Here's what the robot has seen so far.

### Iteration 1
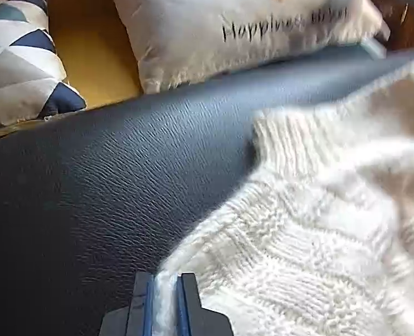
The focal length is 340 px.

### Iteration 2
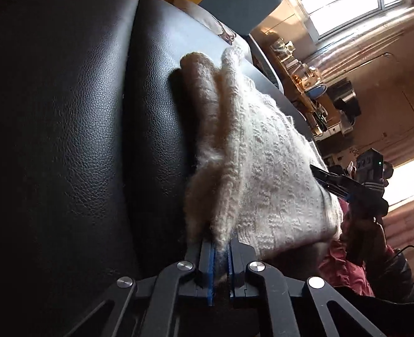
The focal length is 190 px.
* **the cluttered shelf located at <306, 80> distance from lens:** 1406 millimetres
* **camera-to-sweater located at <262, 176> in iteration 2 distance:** 186 millimetres
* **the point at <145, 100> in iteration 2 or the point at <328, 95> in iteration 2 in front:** the point at <145, 100> in iteration 2
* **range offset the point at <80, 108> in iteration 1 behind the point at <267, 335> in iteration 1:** 286 millimetres
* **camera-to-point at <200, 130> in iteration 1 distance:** 218 millimetres
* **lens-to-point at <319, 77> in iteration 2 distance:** 1367 millimetres
